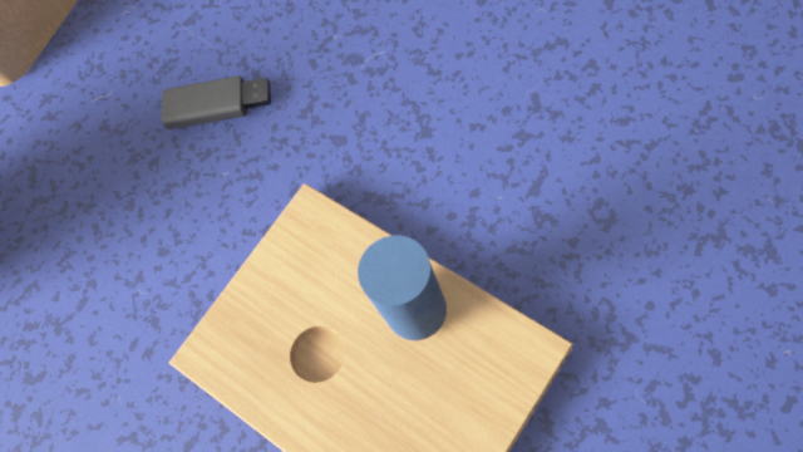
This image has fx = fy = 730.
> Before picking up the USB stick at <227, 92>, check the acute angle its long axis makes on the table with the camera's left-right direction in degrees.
5°
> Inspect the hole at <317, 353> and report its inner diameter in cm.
2.1 centimetres
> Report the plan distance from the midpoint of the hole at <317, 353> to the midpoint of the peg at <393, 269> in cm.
4.0 centimetres
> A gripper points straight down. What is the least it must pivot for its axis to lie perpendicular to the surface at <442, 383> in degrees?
0°
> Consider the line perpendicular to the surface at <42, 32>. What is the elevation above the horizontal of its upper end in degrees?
0°
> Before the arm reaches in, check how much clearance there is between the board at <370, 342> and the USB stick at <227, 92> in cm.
4.9 centimetres
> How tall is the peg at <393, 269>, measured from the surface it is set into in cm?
4.8 centimetres
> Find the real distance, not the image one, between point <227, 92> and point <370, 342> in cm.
13.4 centimetres
